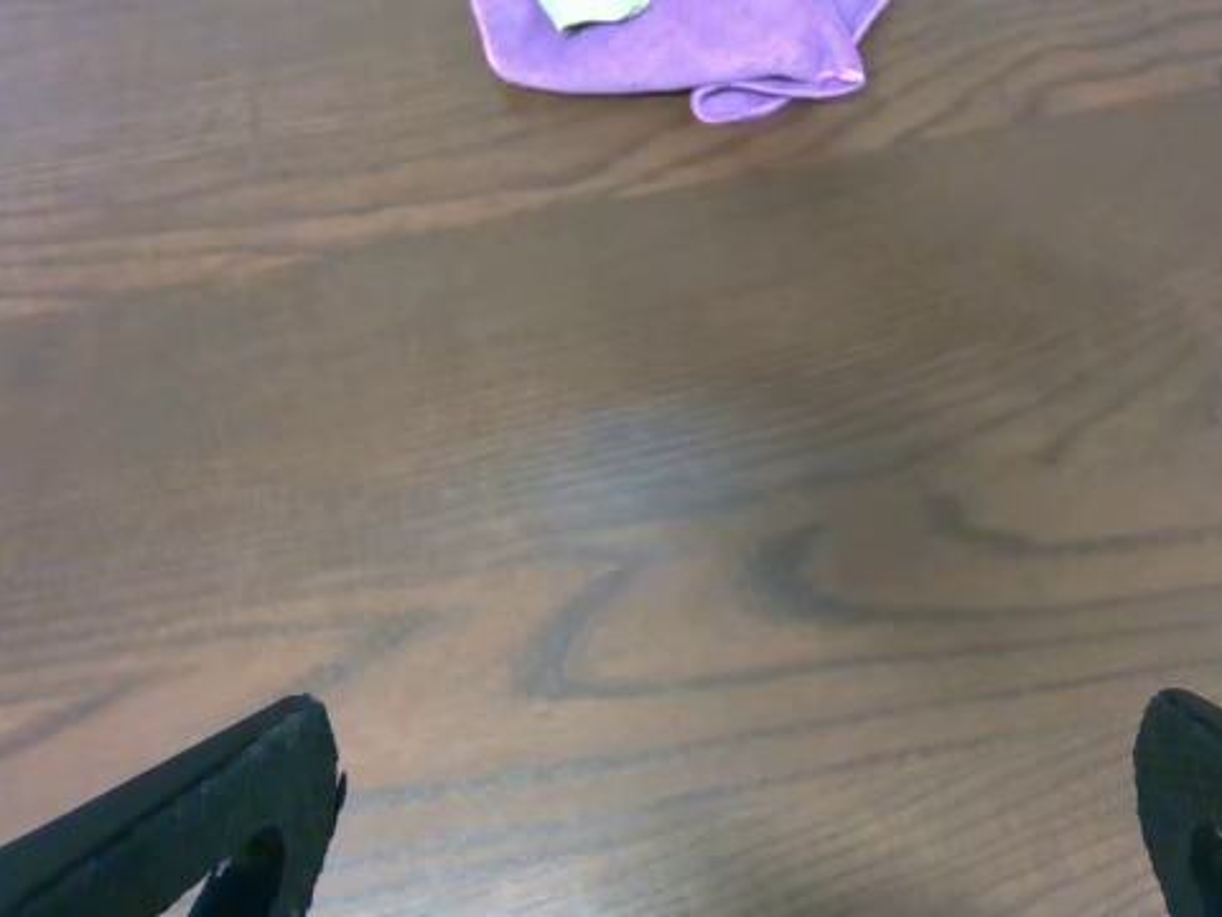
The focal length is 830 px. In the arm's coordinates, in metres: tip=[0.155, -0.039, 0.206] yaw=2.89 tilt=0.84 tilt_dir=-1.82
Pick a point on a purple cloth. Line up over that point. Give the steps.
Purple cloth: pixel (757, 52)
Where the gripper would land: (724, 799)
Offset right in the picture ≈ 0.012 m
Offset up in the picture ≈ 0.319 m
Picture right, in the arm's axes = (cos(yaw), sin(yaw)) = (cos(2.89), sin(2.89)) = (-0.969, 0.249)
Picture up, in the arm's axes = (-sin(yaw), cos(yaw)) = (-0.249, -0.969)
Move = offset right × picture right + offset up × picture up = 0.012 × (-0.969, 0.249) + 0.319 × (-0.249, -0.969) = (-0.091, -0.306) m
Target = tip + move = (0.155, -0.039) + (-0.091, -0.306) = (0.064, -0.345) m
Distance to move = √((-0.091)² + (-0.306)²) = 0.319 m
Lined up before moving (within 0.02 m)? 0.319 ≥ 0.02, so no
